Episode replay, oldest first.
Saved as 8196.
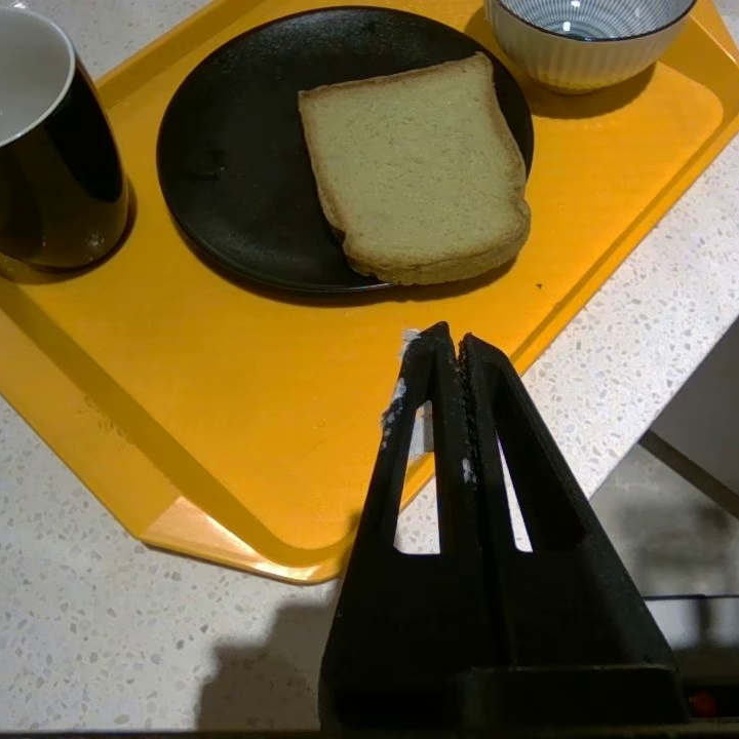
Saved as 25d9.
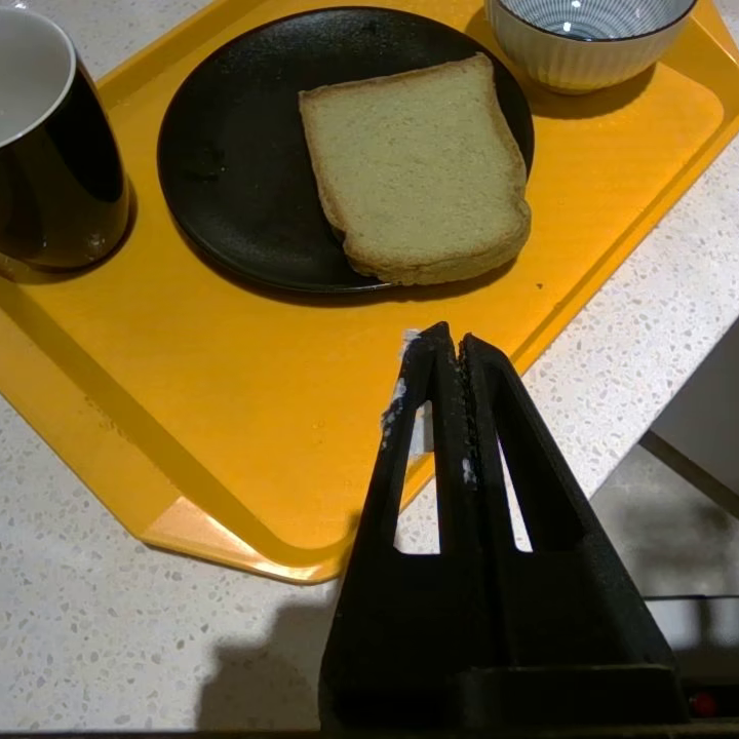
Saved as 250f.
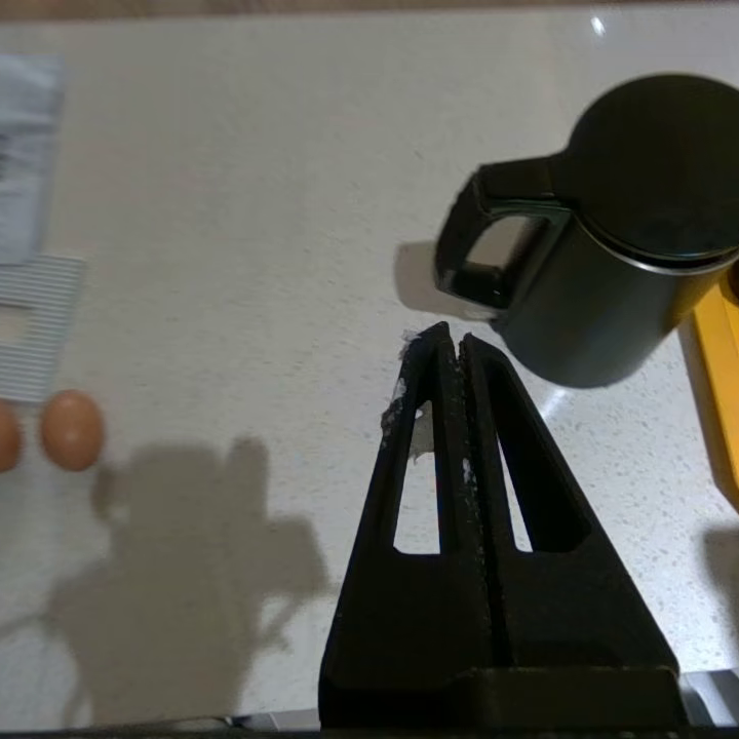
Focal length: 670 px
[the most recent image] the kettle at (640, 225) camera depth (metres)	0.36
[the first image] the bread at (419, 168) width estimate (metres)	0.11
